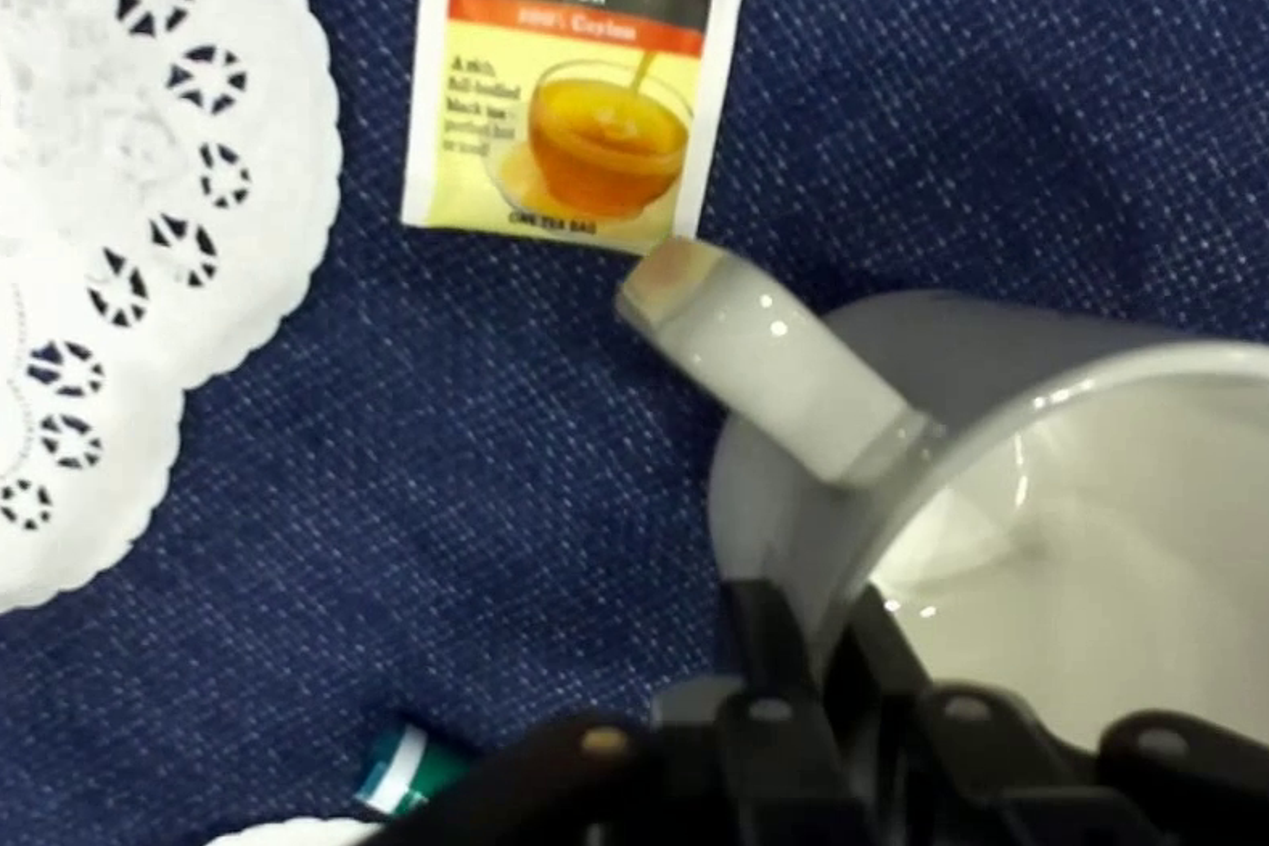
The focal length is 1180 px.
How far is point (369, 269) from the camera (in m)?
0.232
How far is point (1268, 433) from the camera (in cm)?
17.0
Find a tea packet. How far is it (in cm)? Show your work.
Position in the image: (576, 39)
Edge pixels: (414, 78), (720, 103)
Apparent size = √((720 − 414)² + (103 − 78)²) = 307 px
True size ≈ 5.8 cm
Depth = focal length × true size / apparent size = 1180 × 5.8 / 307 = 22.3 cm
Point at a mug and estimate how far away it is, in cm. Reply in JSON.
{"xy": [1133, 505], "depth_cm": 20.6}
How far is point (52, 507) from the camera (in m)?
0.247
